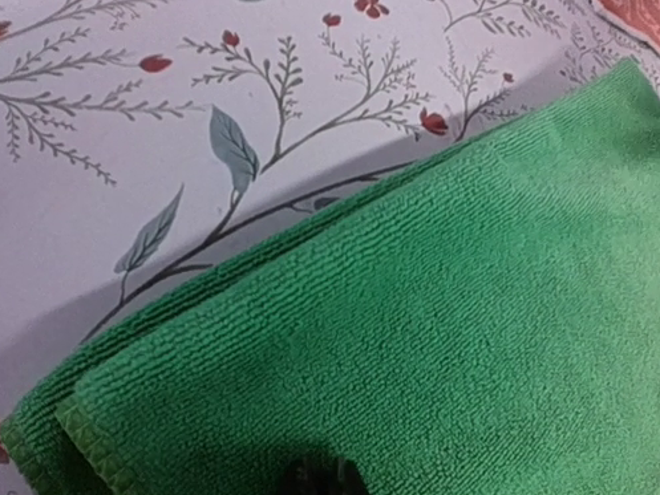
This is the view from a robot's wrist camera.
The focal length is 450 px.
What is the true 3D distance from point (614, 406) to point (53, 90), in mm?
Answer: 201
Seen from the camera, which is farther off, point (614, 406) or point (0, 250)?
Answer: point (614, 406)
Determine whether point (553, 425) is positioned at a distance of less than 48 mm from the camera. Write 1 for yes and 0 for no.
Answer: 0
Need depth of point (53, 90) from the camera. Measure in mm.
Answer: 113
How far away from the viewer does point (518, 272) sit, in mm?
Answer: 124
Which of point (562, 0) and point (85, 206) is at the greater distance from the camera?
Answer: point (562, 0)
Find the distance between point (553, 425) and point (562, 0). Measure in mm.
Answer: 260
